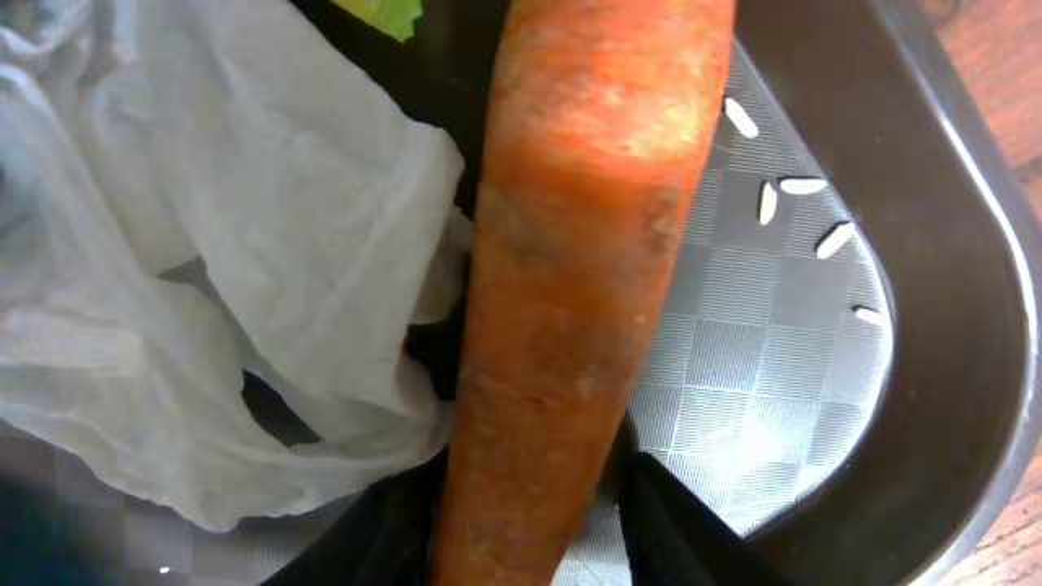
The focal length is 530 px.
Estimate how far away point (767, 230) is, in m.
0.088
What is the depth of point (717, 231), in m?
0.088
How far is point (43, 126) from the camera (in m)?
0.062
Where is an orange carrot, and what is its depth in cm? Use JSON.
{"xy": [609, 64], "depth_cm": 5.7}
